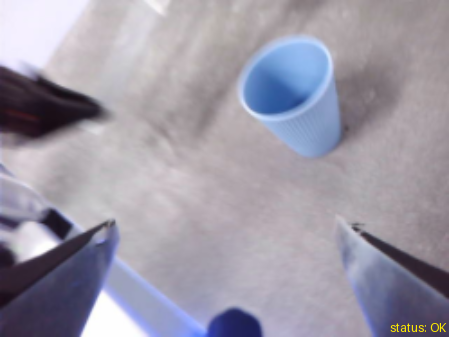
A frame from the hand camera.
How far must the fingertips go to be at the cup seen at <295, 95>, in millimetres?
242 mm

